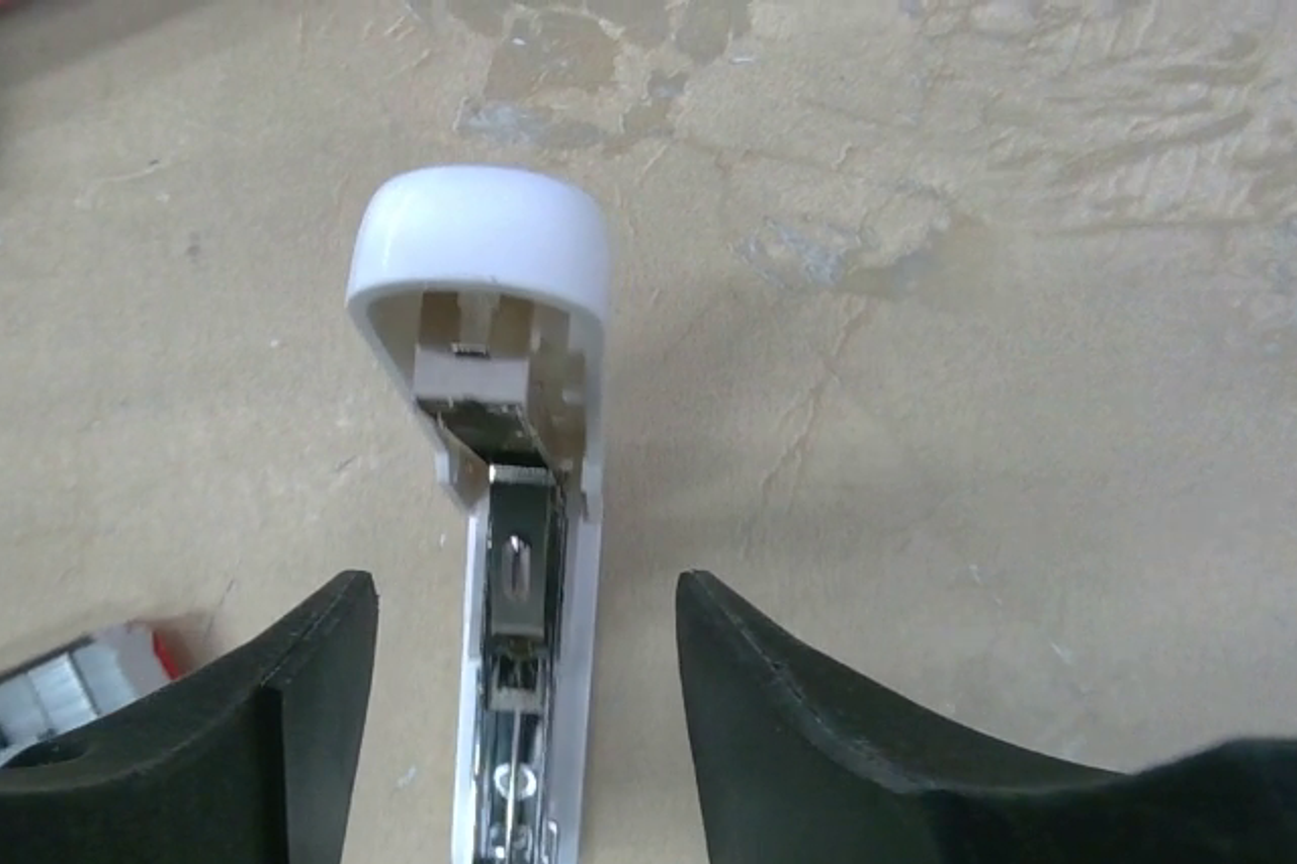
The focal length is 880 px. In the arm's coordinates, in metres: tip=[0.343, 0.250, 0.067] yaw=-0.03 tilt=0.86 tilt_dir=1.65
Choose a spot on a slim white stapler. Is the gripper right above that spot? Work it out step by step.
Slim white stapler: at (480, 253)
Spot straight below the gripper: (537, 576)
Gap right in the picture ~ 0.004 m
Gap up in the picture ~ 0.042 m
Picture right, in the arm's axes = (cos(yaw), sin(yaw)) = (cos(-0.03), sin(-0.03)) = (1.000, -0.030)
Picture up, in the arm's axes = (-sin(yaw), cos(yaw)) = (0.030, 1.000)
Move = gap right * picture right + gap up * picture up = 0.004 * (1.000, -0.030) + 0.042 * (0.030, 1.000) = (0.005, 0.042) m
Target = tip + move = (0.343, 0.250) + (0.005, 0.042) = (0.348, 0.292) m
Distance to move = sqrt(0.005**2 + 0.042**2) = 0.042 m
Lined up (within 0.02 m)? 0.042 >= 0.02, so no
